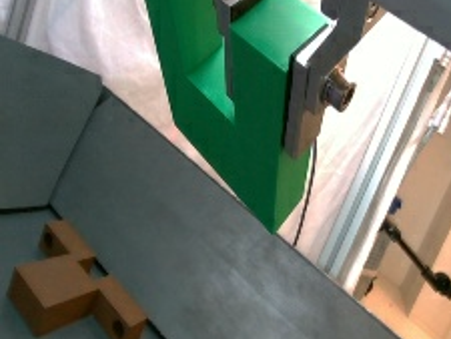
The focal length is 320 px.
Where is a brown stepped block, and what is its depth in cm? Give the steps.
Pixel: (59, 237)
Edge pixels: (42, 233), (93, 252)
Size in pixels = √((93 − 42)² + (252 − 233)²) = 54 px
Actual size ≈ 7.3 cm
Depth = focal length × actual size ÷ size in pixels = 320 × 7.3 ÷ 54 = 43.3 cm
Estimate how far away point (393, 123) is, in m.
0.531
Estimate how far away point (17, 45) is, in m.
0.496
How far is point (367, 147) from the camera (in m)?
0.544
